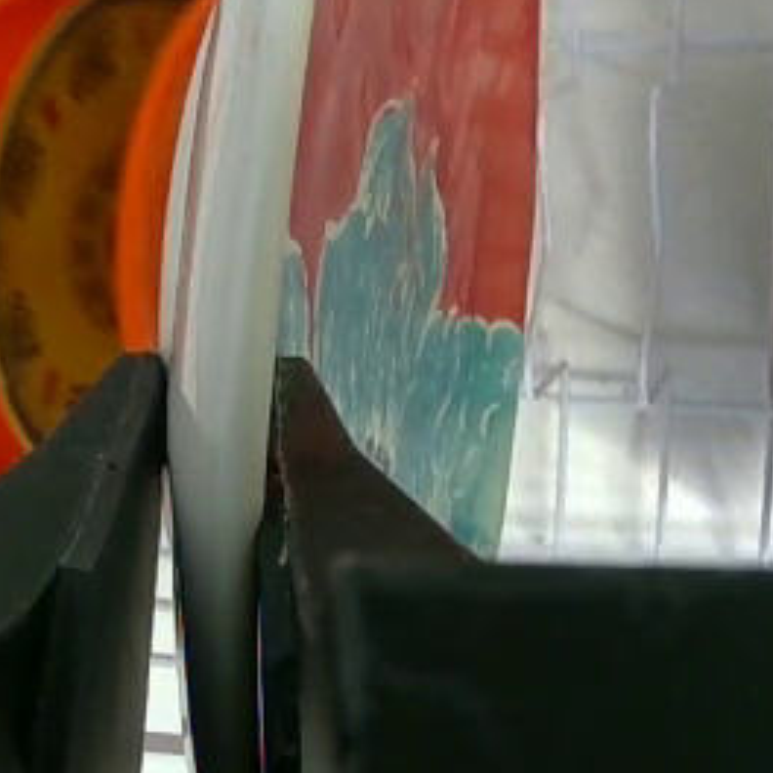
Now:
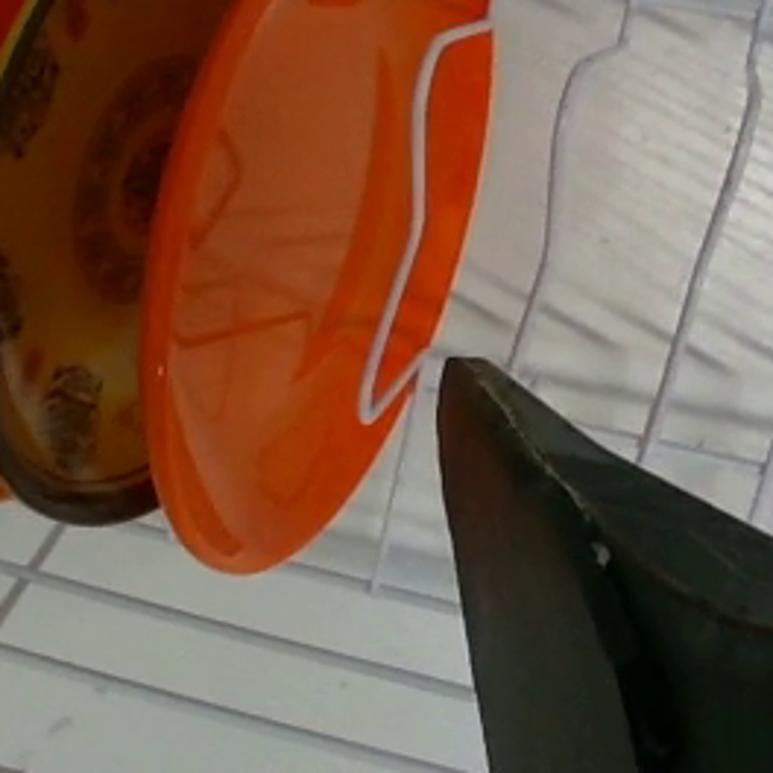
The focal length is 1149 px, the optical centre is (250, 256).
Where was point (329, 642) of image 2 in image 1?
hidden
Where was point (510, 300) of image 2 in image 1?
hidden
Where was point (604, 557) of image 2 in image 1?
on the gripper
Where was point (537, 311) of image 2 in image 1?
hidden
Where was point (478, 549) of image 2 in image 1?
on the gripper
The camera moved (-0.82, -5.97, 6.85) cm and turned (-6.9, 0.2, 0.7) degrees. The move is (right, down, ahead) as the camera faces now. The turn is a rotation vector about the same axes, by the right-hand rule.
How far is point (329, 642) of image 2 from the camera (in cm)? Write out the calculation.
Match in image 1: hidden, so can't triangulate
Depth ≈ 35.0 cm
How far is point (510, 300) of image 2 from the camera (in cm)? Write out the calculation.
Match in image 1: hidden, so can't triangulate
Depth ≈ 31.3 cm
